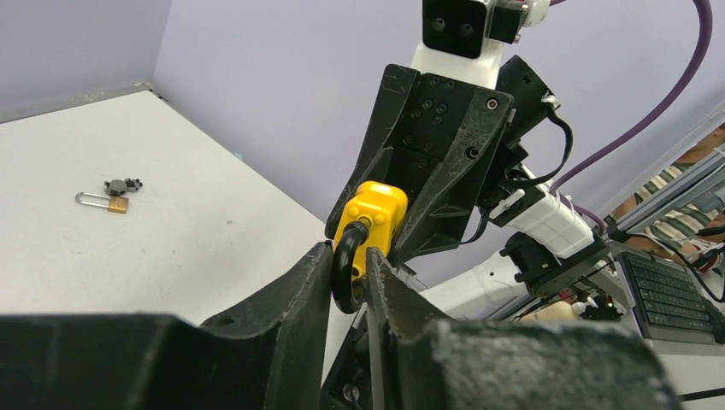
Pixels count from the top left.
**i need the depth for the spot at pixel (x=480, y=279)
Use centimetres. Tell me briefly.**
Looking through the camera, the spot at pixel (x=480, y=279) is about 56.1cm away.

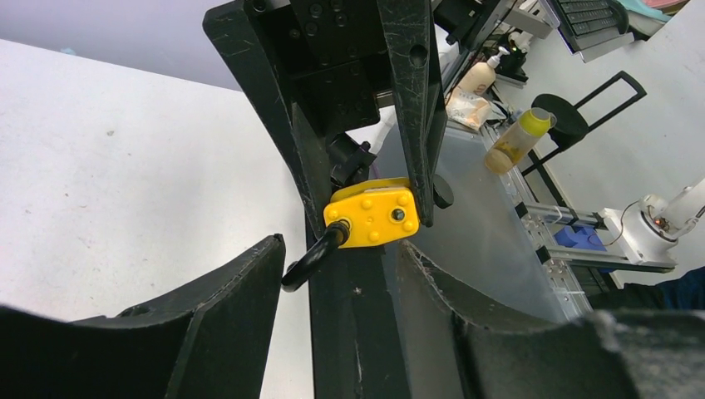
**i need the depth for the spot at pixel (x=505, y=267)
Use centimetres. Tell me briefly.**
Looking through the camera, the spot at pixel (x=505, y=267) is about 71.7cm away.

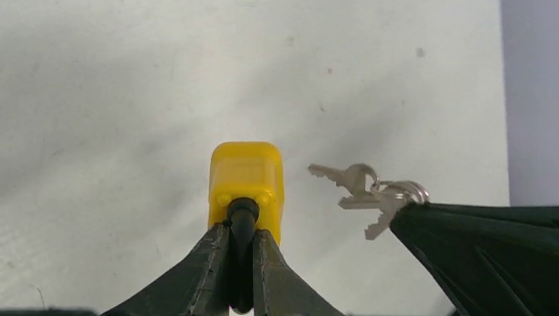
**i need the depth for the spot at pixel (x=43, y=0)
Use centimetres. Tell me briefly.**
Looking through the camera, the spot at pixel (x=43, y=0) is about 20.6cm away.

